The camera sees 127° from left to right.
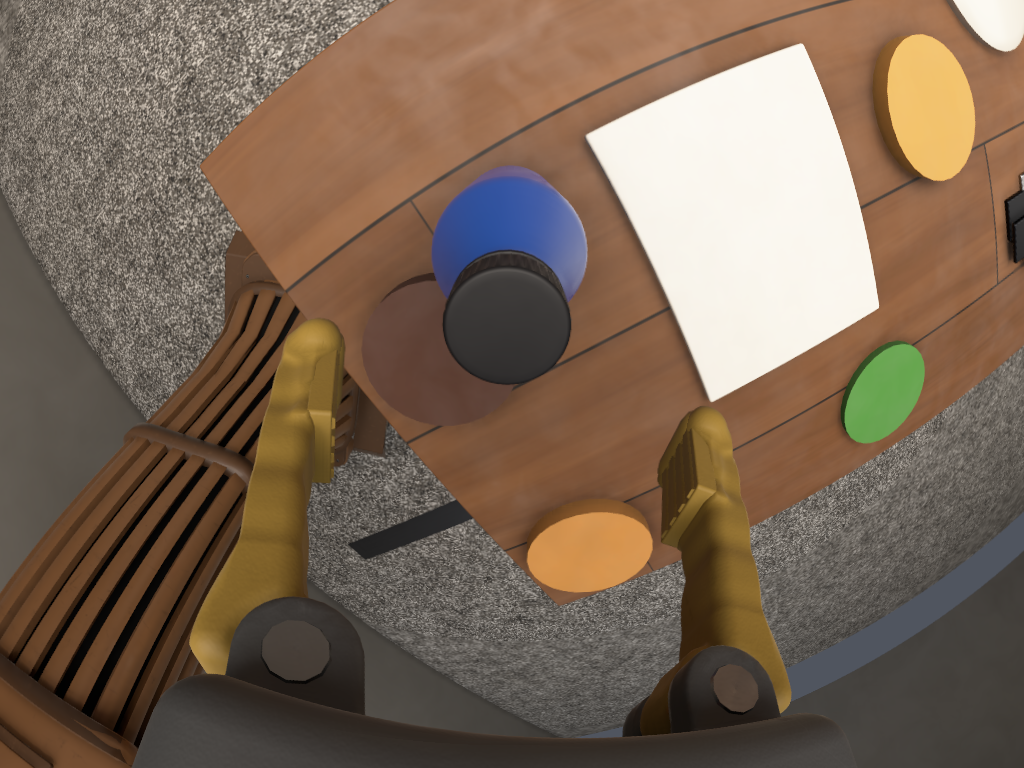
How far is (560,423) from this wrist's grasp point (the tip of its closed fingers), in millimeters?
194

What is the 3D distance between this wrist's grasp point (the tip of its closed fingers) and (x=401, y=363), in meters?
0.163

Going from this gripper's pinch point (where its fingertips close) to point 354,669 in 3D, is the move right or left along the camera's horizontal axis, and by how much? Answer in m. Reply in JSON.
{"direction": "left", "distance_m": 0.020}

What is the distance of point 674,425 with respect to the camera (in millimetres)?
327

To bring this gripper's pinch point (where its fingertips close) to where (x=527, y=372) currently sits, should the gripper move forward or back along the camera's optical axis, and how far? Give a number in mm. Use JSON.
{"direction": "back", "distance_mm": 34}

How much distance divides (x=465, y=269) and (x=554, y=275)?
2.1cm

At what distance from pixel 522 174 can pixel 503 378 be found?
0.098 meters

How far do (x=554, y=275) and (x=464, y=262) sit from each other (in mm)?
31

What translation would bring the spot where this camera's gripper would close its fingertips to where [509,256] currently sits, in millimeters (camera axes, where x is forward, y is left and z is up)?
(-38, 1, 33)

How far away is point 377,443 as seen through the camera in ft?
3.800

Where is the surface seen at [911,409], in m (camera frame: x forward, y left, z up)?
(0.314, -0.371, -0.024)

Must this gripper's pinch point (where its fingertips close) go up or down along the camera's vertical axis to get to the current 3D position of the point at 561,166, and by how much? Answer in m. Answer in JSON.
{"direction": "up", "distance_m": 0.129}

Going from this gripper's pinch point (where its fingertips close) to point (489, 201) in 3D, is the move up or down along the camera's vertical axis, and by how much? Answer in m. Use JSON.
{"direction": "up", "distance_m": 0.062}

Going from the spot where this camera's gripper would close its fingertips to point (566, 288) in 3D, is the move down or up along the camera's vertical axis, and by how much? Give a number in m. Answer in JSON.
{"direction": "up", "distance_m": 0.035}

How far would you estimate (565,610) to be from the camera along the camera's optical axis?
1.753 m

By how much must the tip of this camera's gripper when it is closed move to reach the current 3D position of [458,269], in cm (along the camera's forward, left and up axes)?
(-0.9, 1.6, 3.8)

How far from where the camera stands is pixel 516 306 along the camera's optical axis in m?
0.094

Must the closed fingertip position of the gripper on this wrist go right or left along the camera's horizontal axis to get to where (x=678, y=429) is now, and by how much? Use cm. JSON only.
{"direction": "right", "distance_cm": 5.0}

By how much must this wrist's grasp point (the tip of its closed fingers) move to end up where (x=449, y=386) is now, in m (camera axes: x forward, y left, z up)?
(0.154, 0.040, 0.004)

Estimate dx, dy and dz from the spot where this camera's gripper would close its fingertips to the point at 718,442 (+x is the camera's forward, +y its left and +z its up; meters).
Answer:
(-0.013, -0.059, -0.011)
